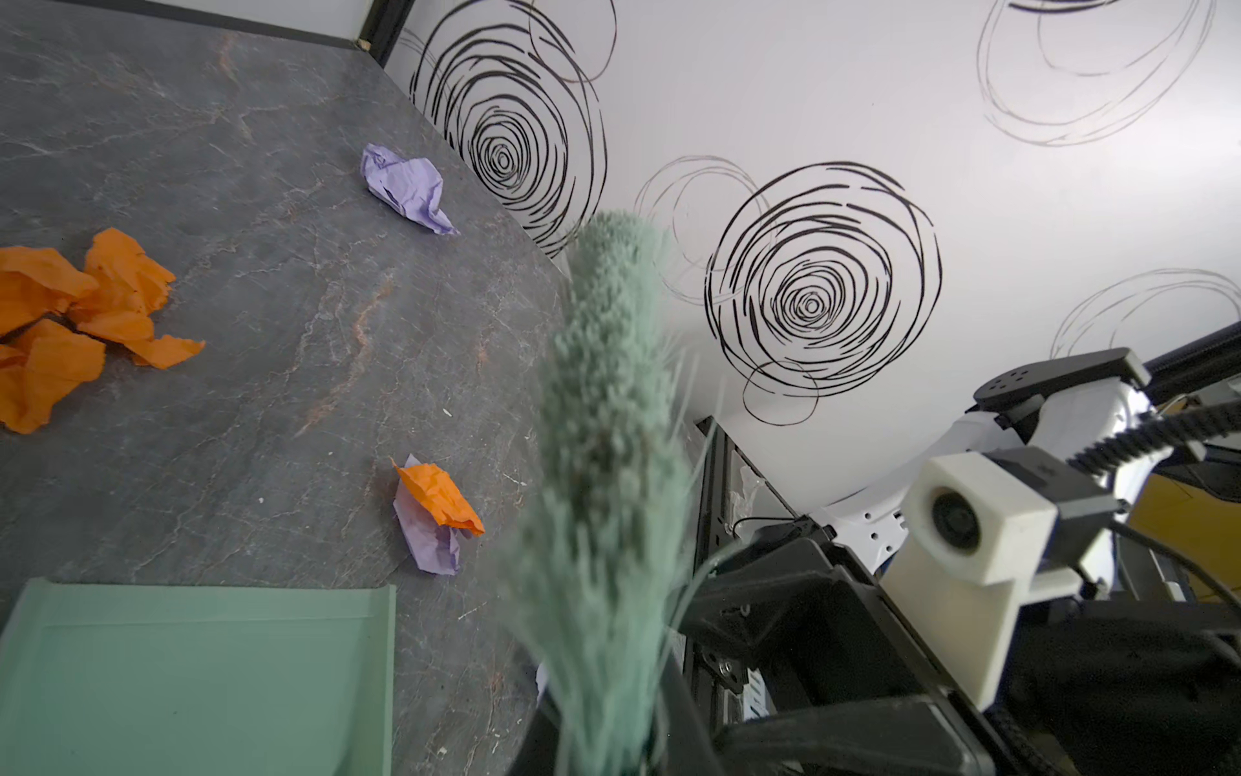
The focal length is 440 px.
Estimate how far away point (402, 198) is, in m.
0.444
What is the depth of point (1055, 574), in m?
0.138
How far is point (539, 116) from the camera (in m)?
0.616
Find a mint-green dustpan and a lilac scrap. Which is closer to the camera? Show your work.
Mint-green dustpan: at (152, 680), depth ≈ 19.1 cm
Lilac scrap: at (407, 182), depth ≈ 44.6 cm
Comparison: 19.1 < 44.6
Closer: mint-green dustpan
